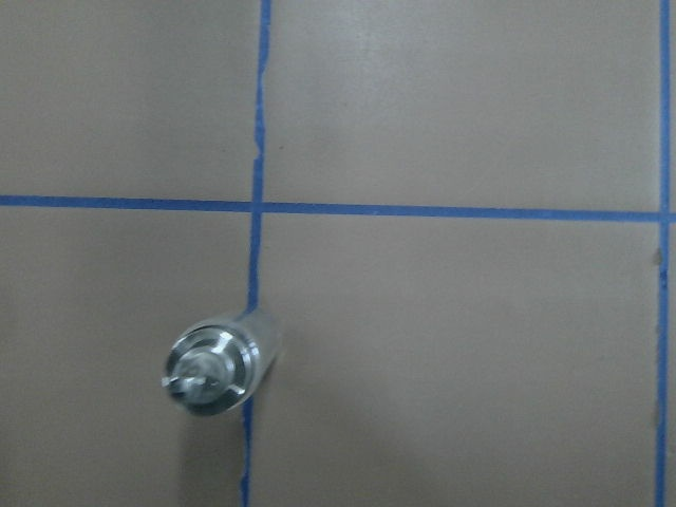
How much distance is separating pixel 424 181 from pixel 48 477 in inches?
17.51

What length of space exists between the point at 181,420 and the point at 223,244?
0.169m

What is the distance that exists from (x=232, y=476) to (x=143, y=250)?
8.93 inches

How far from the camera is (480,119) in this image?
18.50 inches

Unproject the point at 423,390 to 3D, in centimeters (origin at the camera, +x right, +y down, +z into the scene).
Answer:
(8.0, 13.3, 46.8)

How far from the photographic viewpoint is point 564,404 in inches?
18.77

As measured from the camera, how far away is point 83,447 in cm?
44.8

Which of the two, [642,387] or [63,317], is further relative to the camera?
[642,387]

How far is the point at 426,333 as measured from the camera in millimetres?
468

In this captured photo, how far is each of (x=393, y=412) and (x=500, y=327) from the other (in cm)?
13.1

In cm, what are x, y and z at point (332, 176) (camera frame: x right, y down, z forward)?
(-0.7, -7.1, 46.2)

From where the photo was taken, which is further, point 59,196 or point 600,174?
point 600,174

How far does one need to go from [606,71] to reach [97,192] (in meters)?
0.500

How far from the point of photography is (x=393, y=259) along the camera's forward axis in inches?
18.33

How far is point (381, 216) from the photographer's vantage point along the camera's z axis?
465mm

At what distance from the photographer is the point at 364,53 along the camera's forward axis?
46.3 centimetres

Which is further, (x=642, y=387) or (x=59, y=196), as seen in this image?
(x=642, y=387)

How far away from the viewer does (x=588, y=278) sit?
478 mm

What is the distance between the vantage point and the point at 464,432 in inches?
18.53

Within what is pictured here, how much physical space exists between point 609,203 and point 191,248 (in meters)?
0.406

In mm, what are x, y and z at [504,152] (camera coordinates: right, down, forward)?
(159, -96, 472)
